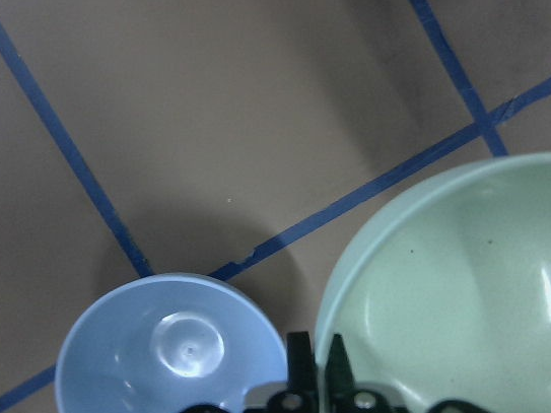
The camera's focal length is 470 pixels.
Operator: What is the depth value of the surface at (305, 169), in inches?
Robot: around 12.3in
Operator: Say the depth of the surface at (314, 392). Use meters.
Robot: around 0.122m
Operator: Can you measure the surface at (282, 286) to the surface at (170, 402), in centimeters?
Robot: around 10.9cm
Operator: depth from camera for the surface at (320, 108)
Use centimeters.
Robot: around 30.7cm
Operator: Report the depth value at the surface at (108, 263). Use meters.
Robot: around 0.320m
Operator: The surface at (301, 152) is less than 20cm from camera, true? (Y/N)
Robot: N
